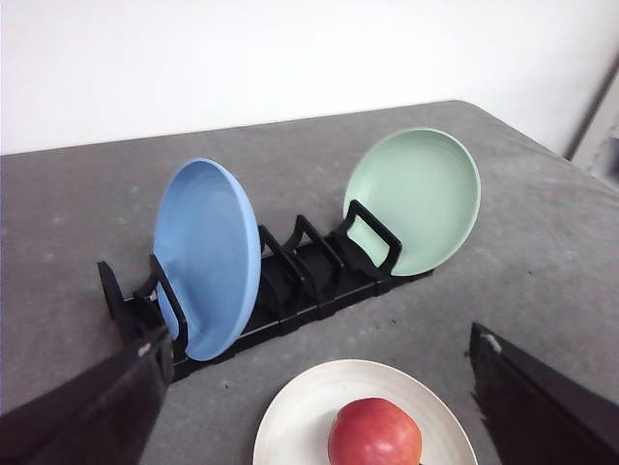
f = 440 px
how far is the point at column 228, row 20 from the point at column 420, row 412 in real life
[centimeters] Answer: around 67.6 centimeters
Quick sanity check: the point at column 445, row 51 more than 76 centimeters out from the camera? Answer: yep
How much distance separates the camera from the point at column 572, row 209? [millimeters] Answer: around 810 millimeters
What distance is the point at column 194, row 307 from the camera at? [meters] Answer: around 0.492 meters
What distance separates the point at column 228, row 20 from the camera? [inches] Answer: around 29.7 inches
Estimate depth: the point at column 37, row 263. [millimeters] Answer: around 547 millimeters
